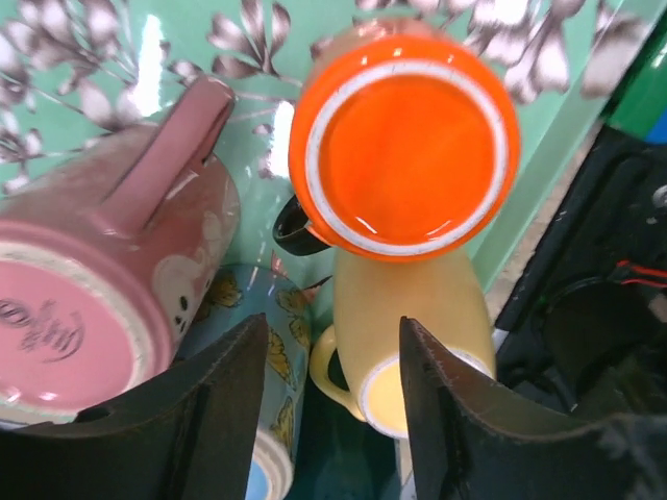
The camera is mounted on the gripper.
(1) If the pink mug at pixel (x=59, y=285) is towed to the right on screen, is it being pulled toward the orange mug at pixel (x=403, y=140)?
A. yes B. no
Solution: A.
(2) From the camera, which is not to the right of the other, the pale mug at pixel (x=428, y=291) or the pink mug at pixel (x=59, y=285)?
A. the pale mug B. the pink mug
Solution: B.
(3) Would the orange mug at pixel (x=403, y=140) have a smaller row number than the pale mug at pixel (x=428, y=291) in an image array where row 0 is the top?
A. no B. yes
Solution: B.
